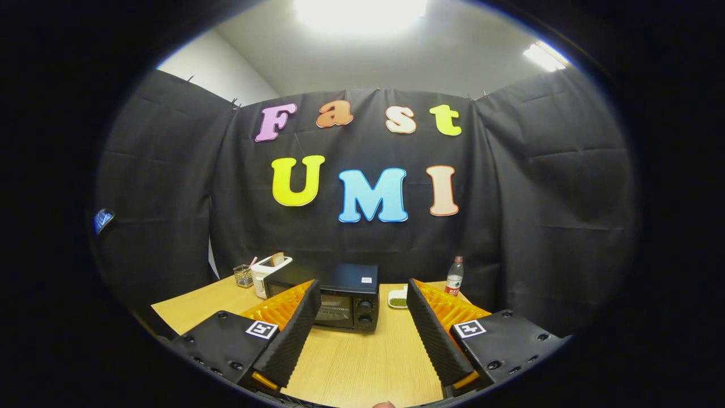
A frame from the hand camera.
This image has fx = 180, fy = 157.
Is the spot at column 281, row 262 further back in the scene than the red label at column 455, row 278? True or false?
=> True.
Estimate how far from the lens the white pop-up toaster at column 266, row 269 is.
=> The white pop-up toaster at column 266, row 269 has a depth from the camera of 508 millimeters.
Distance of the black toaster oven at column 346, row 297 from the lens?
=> The black toaster oven at column 346, row 297 sits 391 millimeters from the camera.
